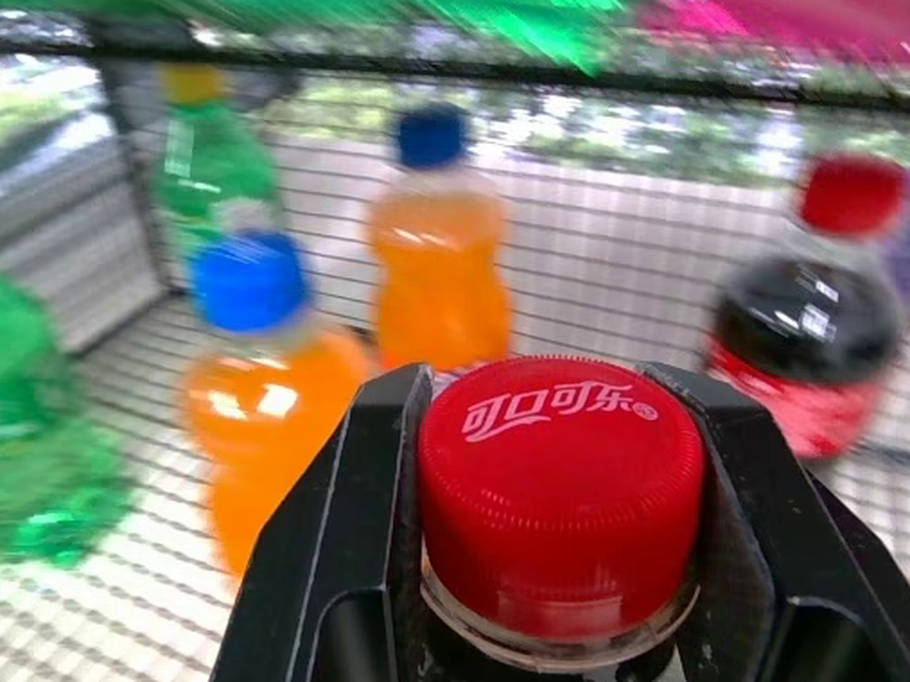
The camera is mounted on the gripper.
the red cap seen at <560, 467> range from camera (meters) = 0.071
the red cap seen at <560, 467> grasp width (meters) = 0.028
